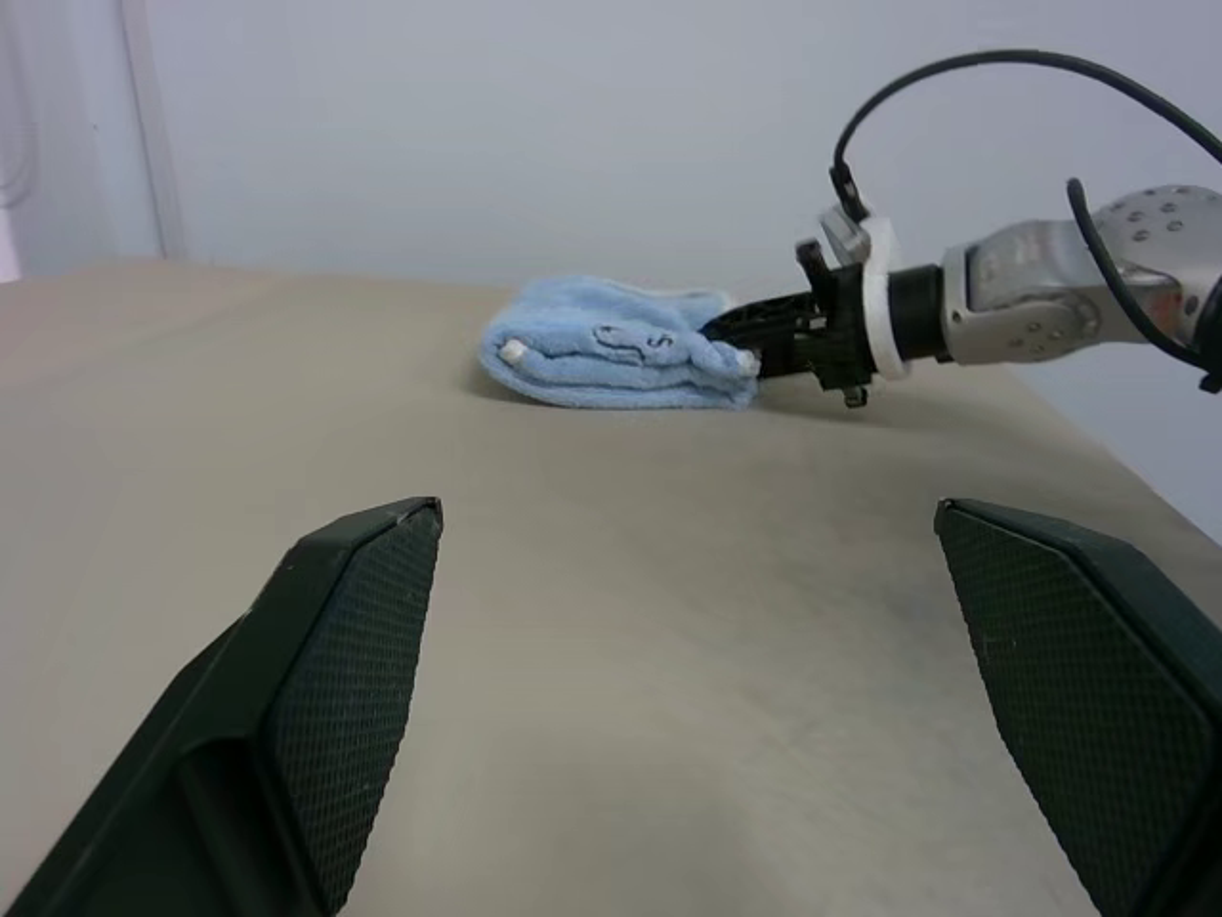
Q1. the towel seen at x=579, y=342 broader than 0.05 meters
A1. yes

Q2. What's the distance to the towel seen at x=579, y=342 from the camera position? I need it in m. Digits only.
A2. 0.41

